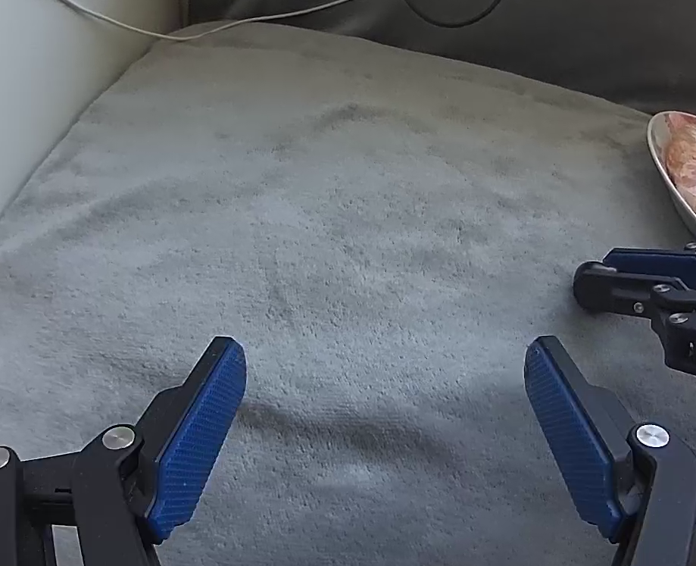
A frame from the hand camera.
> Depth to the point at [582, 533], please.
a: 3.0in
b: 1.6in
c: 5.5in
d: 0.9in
c
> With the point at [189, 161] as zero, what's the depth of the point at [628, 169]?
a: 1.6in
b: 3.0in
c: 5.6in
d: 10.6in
a
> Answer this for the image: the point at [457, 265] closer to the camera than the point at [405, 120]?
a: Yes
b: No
a
